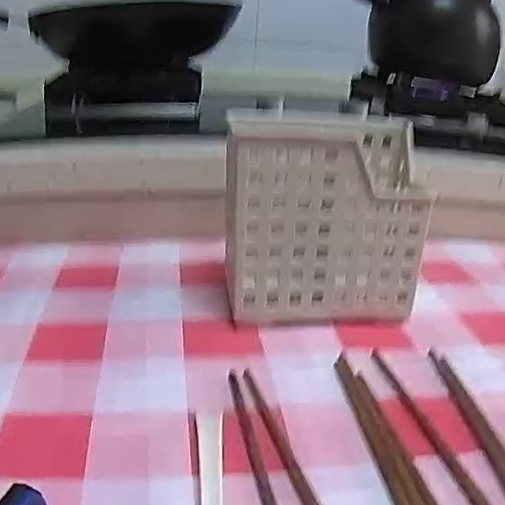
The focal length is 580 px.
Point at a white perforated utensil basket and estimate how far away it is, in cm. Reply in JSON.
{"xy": [324, 228], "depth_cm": 40.4}
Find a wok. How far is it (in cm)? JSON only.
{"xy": [137, 32], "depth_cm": 64.2}
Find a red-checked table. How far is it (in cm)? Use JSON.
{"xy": [67, 452], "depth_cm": 29.5}
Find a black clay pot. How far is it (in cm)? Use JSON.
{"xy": [431, 18], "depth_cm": 71.9}
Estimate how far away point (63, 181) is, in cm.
51.3
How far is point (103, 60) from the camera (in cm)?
67.6
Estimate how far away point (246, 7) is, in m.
0.982
